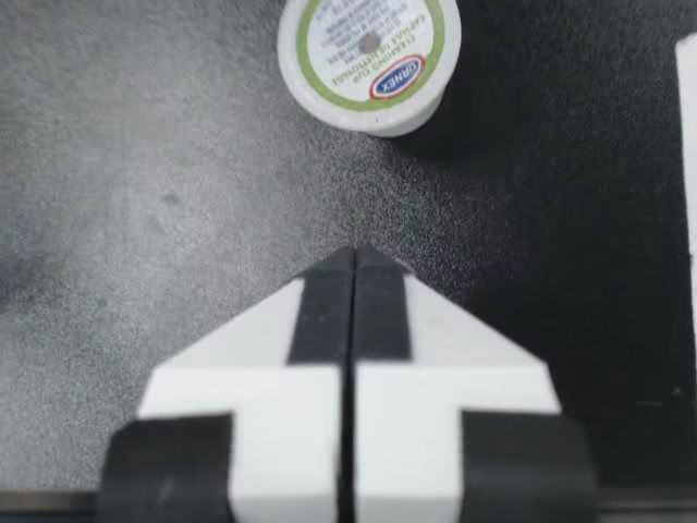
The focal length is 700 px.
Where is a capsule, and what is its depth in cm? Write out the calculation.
Pixel: (369, 56)
Edge pixels: (280, 68), (454, 68)
Apparent size = 454 - 280 = 174 px
True size ≈ 5.0 cm
Depth = focal length × true size / apparent size = 700 × 5.0 / 174 = 20.1 cm
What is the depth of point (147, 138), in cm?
24.0
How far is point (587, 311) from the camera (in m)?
0.211
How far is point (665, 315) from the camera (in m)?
0.207
